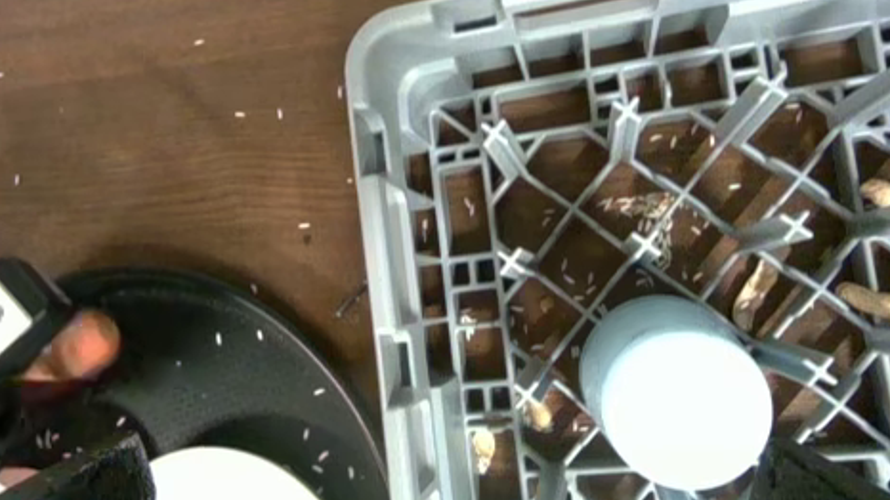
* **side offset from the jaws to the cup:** Right: 3.2 inches
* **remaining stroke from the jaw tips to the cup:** 4.0 inches
